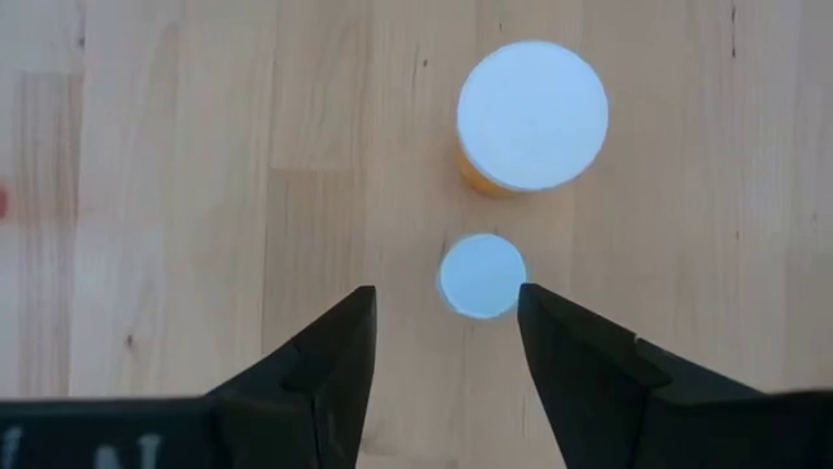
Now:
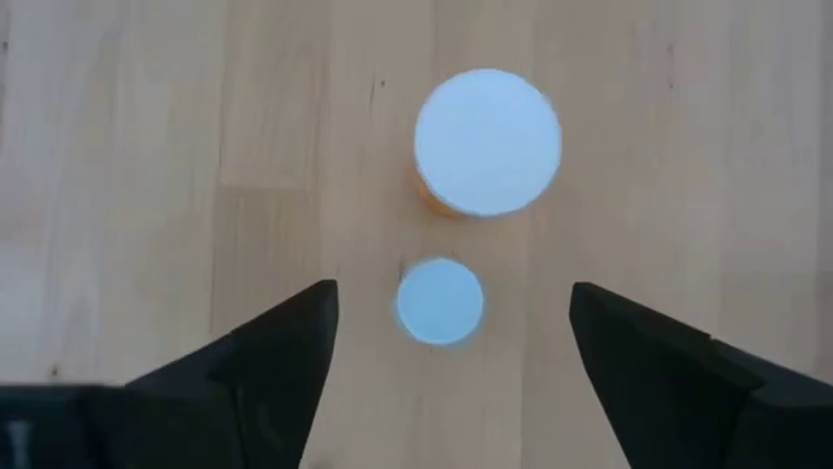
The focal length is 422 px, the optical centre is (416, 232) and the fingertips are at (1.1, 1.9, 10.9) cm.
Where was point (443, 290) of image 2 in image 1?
[485, 265]
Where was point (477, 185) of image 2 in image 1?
[520, 159]
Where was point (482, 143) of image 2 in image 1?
[526, 117]
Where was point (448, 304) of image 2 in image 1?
[490, 277]
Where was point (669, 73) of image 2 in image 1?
[731, 40]
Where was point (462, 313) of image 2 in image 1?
[505, 287]
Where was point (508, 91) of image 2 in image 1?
[554, 64]
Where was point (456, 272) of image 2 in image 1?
[498, 247]
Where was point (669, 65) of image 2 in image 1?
[731, 33]
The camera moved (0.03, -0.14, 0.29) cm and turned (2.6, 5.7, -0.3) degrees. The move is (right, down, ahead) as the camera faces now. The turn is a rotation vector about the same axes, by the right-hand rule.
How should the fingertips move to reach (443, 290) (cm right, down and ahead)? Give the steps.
Same point in image 1: (485, 265)
Lens distortion: small
With the camera's turn undone = (485, 265) rotated by (-2.6, -5.7, 0.3) degrees = (442, 284)
Disparity in y = 284 - 290 = -6 px, too small to triangulate
Depth ~ 12.8 cm
Right of the camera = (x - centre x) * depth / focal length = (443 - 416) * 12.8 / 422 = 0.8 cm
Down from the camera = (y - centre y) * depth / focal length = (290 - 232) * 12.8 / 422 = 1.8 cm
From the fingertips = (right, down, depth) - fingertips = (0.8, 1.8, 12.8) - (1.1, 1.9, 10.9) = (-0.3, -0.1, 1.9) cm
Is that point where the fingertips would close? no
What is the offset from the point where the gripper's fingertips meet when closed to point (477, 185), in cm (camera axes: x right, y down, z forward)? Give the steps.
Same point in image 1: (520, 159)
Lens distortion: small
With the camera's turn undone = (520, 159) rotated by (-2.6, -5.7, 0.3) degrees = (476, 180)
Disparity in y = 180 - 185 = -5 px, too small to triangulate
Depth ~ 12.5 cm
Right of the camera = (x - centre x) * depth / focal length = (477 - 416) * 12.5 / 422 = 1.8 cm
Down from the camera = (y - centre y) * depth / focal length = (185 - 232) * 12.5 / 422 = -1.4 cm
From the fingertips = (right, down, depth) - fingertips = (1.8, -1.4, 12.5) - (1.1, 1.9, 10.9) = (0.7, -3.3, 1.6) cm
Is that point where the fingertips would close? no
